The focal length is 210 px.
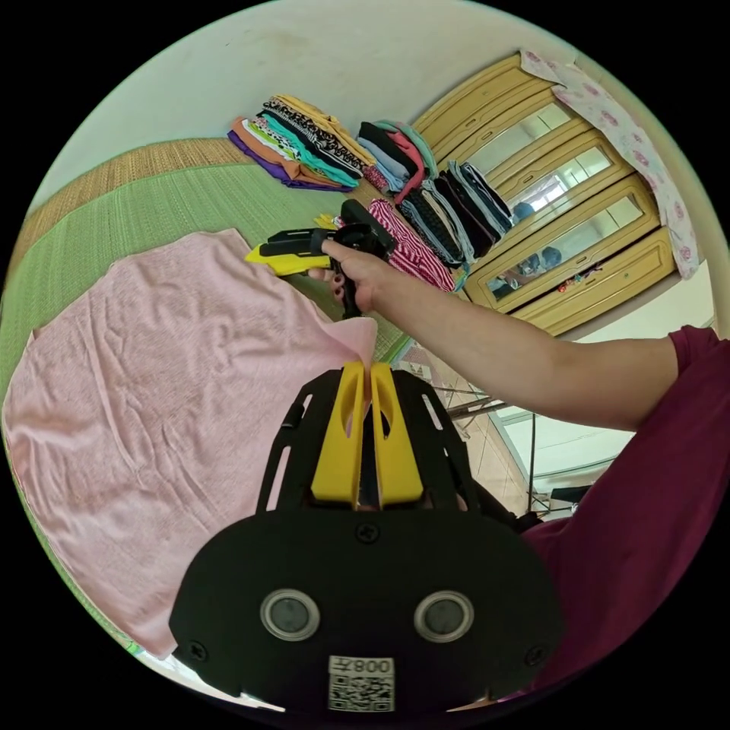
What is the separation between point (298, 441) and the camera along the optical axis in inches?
3.02

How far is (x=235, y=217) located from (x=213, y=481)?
60.7cm

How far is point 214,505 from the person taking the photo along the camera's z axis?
216mm

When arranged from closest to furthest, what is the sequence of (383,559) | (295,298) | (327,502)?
(383,559) < (327,502) < (295,298)

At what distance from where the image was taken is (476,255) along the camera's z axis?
1.08 m

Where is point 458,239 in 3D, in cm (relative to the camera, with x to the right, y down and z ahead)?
(53.0, -74.4, 102.6)

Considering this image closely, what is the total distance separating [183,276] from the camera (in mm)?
290

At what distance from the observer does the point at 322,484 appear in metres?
0.06

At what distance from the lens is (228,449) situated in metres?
0.26

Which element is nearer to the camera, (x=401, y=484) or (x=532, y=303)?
(x=401, y=484)

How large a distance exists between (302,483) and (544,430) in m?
2.91

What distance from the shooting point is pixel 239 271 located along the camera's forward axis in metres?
0.36

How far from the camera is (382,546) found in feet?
0.14

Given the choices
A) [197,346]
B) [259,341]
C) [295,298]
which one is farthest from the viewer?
[295,298]

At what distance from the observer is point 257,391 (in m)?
0.32

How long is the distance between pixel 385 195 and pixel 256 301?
1233mm

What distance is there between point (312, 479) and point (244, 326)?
0.35 meters

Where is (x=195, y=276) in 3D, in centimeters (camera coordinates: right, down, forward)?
(-32.4, -17.7, 30.4)

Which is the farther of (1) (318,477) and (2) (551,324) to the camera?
(2) (551,324)

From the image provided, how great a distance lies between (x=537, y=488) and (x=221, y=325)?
436.3 cm

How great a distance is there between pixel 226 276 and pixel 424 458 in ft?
1.47

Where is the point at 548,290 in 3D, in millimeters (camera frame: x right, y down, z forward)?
(1488, -647, 1295)
